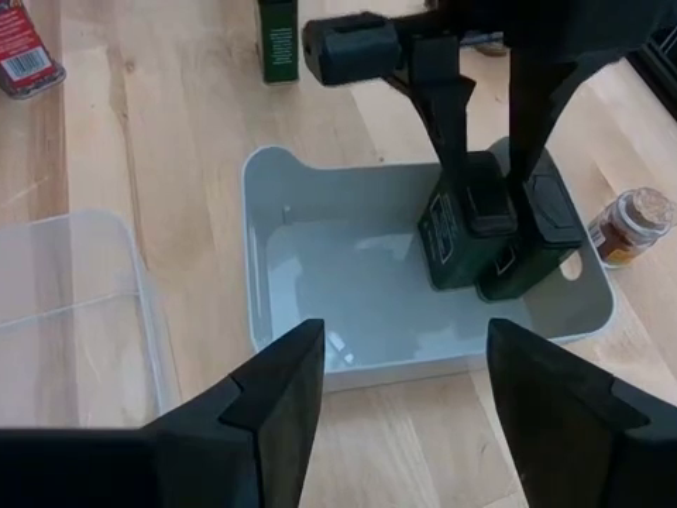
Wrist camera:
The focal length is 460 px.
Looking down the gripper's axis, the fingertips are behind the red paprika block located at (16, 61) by 28 centimetres.
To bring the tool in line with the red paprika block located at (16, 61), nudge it left.
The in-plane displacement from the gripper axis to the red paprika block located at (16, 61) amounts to 27 centimetres left and 7 centimetres up.
